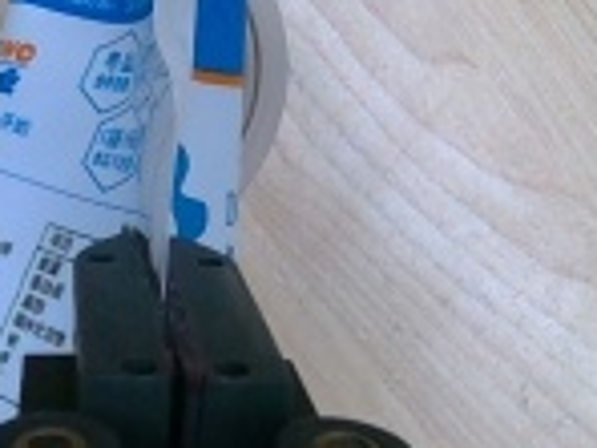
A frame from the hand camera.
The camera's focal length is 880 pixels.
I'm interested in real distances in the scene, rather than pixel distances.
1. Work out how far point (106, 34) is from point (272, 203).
Best guess: 14.3 cm.
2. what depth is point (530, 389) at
Somewhere near 30.3 cm.
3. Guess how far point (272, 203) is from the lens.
About 28.3 cm from the camera.
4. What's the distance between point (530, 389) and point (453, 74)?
approx 10.3 cm
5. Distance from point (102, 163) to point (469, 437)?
They're about 19.4 cm apart.
